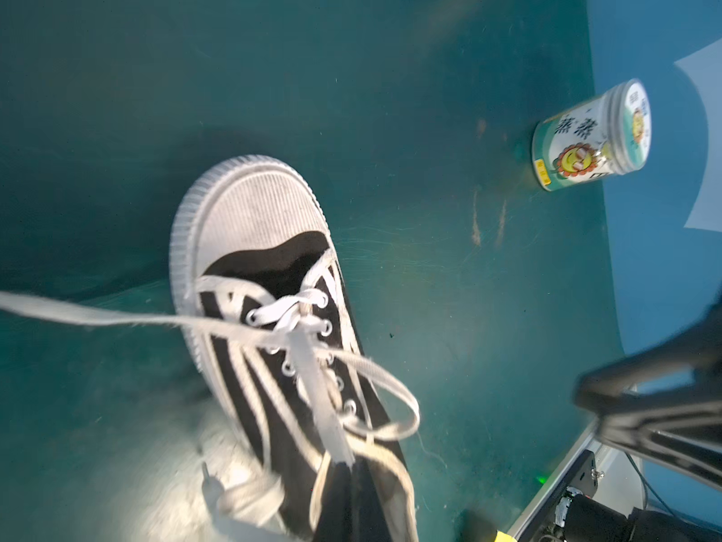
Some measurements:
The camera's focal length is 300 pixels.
1. depth of the labelled jar
Roughly 32.9 centimeters
2. Estimate how far from the lens the point at (x=529, y=148) is.
Roughly 37.8 centimeters
3. Along the viewing direction, how far away is the point at (x=130, y=505)?
Roughly 15.1 centimeters
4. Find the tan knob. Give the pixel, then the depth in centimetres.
There isn't a tan knob in this view.
